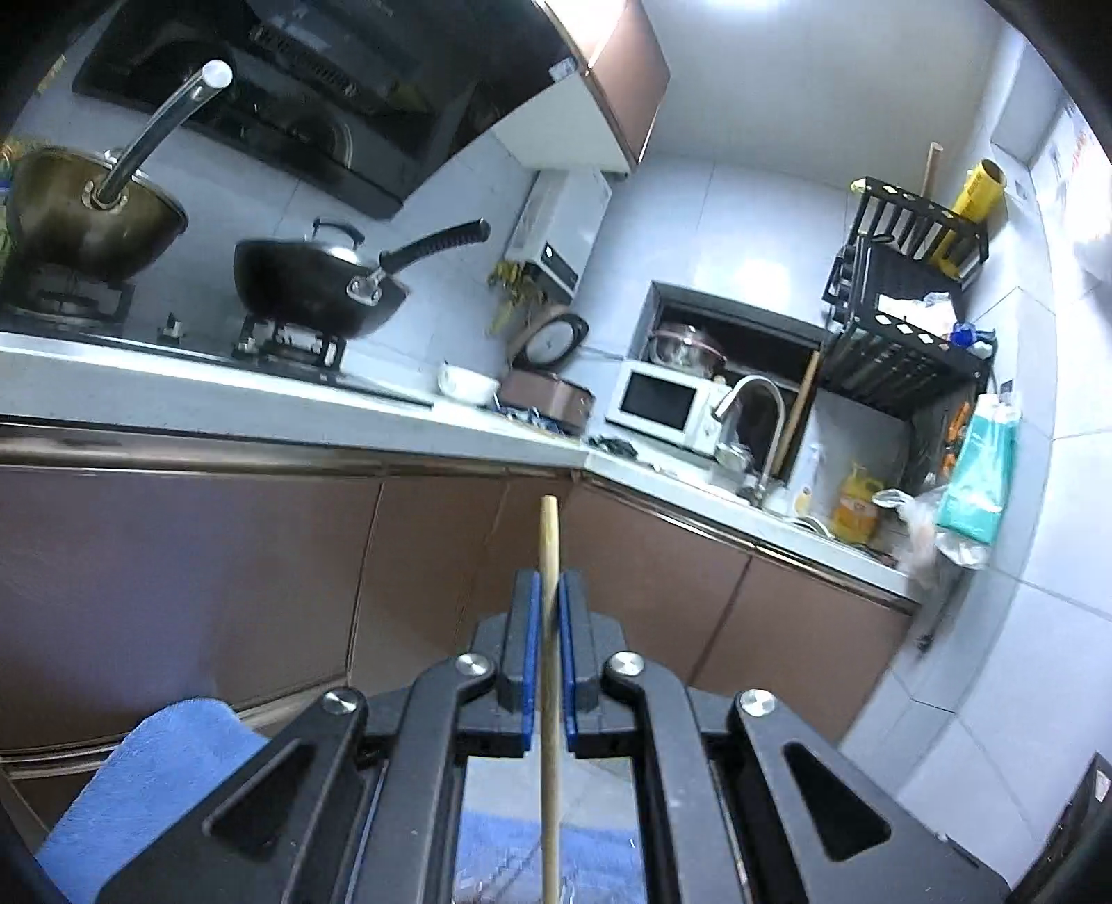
If a point cloud filter discards everything nearer than a cutoff distance, which of the tap or the wok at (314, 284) could survive while the other is cut? the tap
If the tap tows the wok behind it, which way is the pair heading in the image, left or right? right
Scanning sideways across the image, starting from which edge, left or right, would the wok turn up sooner? left
Would the tap lead if the tap and the wok got reeled in toward the camera together? no
